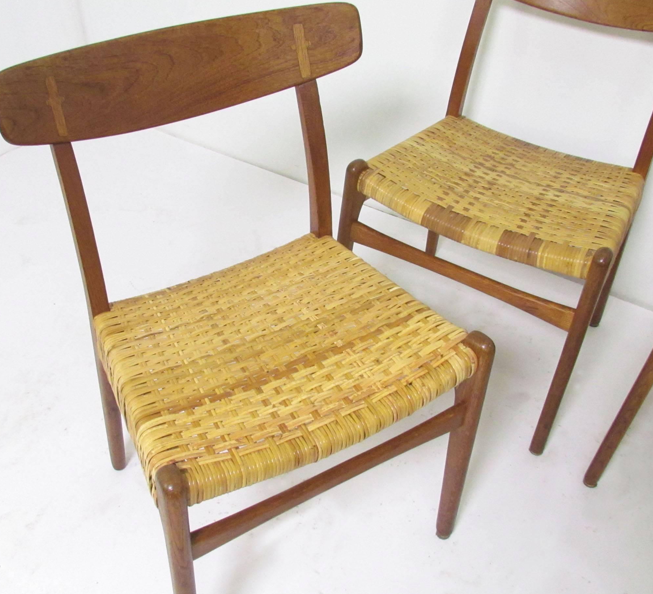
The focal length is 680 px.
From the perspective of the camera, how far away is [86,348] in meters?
1.52

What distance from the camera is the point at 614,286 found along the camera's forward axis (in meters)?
1.71

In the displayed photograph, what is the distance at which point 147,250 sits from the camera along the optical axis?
180 centimetres

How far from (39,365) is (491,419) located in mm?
960

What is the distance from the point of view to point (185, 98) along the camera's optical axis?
1001 millimetres

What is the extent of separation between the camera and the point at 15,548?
45.5 inches

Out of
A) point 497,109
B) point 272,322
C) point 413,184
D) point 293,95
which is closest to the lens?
point 272,322

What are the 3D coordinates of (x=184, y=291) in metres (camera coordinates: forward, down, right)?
(1.09, -0.01, -0.22)

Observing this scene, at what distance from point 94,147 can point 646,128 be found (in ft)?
5.43

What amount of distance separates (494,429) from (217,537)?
722mm

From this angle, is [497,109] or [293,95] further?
[293,95]

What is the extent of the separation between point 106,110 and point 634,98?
1.10 m

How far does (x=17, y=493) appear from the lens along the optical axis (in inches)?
48.8

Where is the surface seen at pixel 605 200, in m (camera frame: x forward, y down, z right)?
(1.22, -0.17, 0.50)

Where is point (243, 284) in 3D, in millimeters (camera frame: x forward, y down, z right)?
(1097, -19, -132)

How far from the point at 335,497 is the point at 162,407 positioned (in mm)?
491

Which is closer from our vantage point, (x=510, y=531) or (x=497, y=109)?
(x=510, y=531)

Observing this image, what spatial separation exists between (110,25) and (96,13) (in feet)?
0.18

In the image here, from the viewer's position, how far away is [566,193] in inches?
48.9

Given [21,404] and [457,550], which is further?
[21,404]

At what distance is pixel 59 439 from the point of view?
133 cm

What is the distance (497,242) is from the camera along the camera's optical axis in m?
1.11

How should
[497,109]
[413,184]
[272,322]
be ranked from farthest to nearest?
[497,109], [413,184], [272,322]
